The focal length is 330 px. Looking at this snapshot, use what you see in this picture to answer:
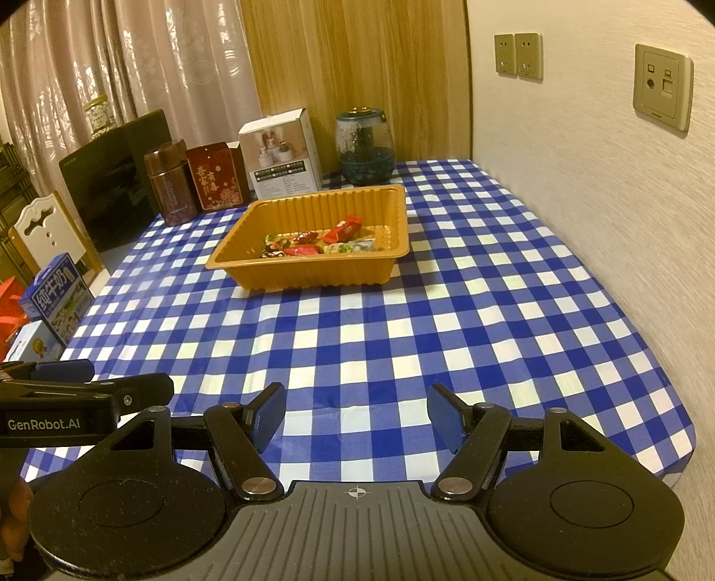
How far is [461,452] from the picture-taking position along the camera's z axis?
0.068 metres

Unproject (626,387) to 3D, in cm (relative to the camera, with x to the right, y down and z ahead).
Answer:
(28.9, 8.5, 26.4)

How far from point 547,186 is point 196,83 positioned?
1613mm

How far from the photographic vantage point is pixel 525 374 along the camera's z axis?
0.308 metres

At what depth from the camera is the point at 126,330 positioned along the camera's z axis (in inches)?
17.55

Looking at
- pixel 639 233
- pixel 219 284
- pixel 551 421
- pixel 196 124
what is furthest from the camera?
pixel 196 124

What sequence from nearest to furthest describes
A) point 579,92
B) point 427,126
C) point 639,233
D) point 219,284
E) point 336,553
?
point 336,553, point 639,233, point 579,92, point 219,284, point 427,126

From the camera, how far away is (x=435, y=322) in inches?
15.12

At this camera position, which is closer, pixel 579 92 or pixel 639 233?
pixel 639 233

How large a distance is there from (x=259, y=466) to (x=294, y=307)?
0.380 metres

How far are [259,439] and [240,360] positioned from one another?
30.9 cm

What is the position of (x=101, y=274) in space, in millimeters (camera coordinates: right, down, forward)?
(-1267, -169, 1298)

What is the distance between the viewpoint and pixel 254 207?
564 millimetres

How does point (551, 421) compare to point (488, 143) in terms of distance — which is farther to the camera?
point (488, 143)

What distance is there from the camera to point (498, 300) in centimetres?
39.6

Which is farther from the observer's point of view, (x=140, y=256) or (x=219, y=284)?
(x=140, y=256)

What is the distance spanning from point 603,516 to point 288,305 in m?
0.426

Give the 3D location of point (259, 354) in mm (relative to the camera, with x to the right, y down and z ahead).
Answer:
(-115, 54, 383)

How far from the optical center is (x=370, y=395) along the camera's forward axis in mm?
321

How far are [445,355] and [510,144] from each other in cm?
50.2

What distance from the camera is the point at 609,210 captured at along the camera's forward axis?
34.0 cm

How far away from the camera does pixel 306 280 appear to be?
0.453m

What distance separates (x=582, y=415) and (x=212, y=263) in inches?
18.91
